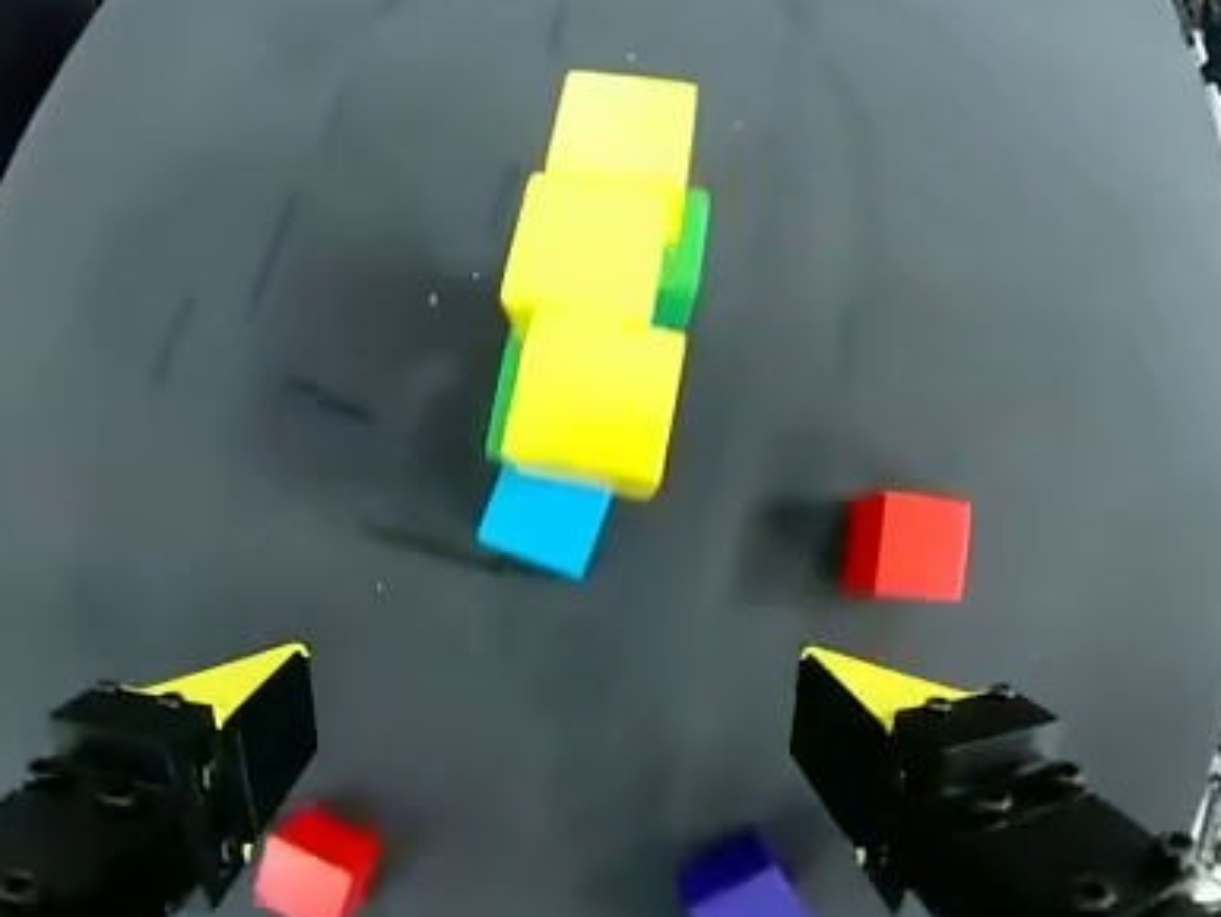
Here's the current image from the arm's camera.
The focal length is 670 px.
Along the viewing direction, how far away is the blue cube at (543,525) (cm)? Answer: Close to 17.9 centimetres.
What's nearer the camera in this picture, the small red plastic cube at (911,540) or the yellow cube at (594,385)? Answer: Closer: the yellow cube
How wide is the yellow cube at (594,385) where the fingers would close on it (cm)? Answer: That'd be about 3.0 centimetres.
